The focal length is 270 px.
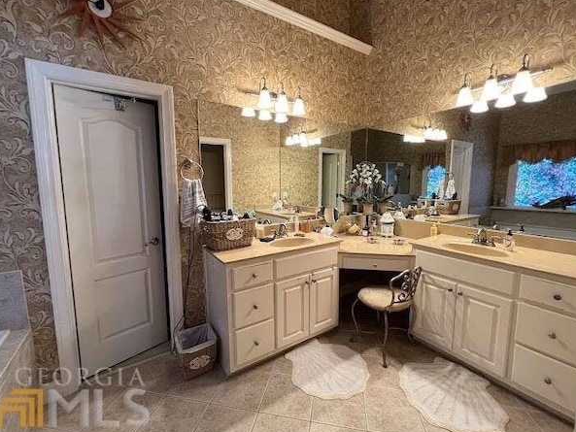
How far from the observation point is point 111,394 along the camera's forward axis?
6.12 feet

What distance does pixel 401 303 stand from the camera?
6.97 feet

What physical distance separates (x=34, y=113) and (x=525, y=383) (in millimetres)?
3345

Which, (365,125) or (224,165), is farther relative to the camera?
(365,125)

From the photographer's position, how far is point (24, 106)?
5.13 ft

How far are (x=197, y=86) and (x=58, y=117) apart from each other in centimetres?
93

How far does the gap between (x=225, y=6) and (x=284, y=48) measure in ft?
1.92

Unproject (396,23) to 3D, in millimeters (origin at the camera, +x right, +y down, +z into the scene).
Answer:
(1101, -1943, 2718)

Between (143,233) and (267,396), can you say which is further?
(143,233)

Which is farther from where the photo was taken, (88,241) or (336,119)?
(336,119)

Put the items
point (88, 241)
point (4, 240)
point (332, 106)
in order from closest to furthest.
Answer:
point (4, 240), point (88, 241), point (332, 106)

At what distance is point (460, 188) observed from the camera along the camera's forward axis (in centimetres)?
248

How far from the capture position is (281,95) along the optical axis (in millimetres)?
2449

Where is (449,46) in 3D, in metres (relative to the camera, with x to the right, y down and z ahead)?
(1.43, -1.50, 2.38)

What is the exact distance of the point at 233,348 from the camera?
1.94m

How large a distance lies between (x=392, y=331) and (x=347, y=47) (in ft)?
9.58

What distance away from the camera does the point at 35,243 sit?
1.67 m

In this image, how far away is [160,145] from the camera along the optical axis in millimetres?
2057

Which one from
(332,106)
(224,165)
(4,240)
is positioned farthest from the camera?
(332,106)

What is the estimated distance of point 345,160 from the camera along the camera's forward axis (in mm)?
3019

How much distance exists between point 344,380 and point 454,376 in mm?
793

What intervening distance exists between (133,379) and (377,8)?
4.03m

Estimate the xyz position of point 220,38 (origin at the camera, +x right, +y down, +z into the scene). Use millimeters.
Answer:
(-541, -1420, 2170)
